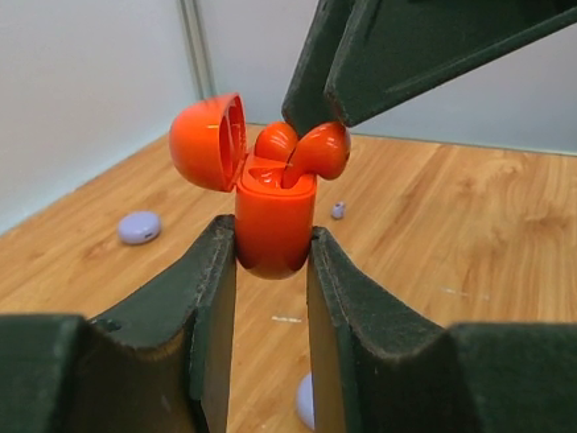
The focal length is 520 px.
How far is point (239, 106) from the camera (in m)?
0.141
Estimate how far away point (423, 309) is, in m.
0.436
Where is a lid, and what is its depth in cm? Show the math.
Pixel: (209, 131)
Opposite edges: (205, 100), (210, 189)
Span in pixels = sqrt((210 - 205)^2 + (189 - 100)^2) = 89 px
True span ≈ 2.2 cm
Distance from the camera = focal length * true span / span in pixels = 520 * 2.2 / 89 = 12.9 cm
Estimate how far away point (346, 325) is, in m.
0.076
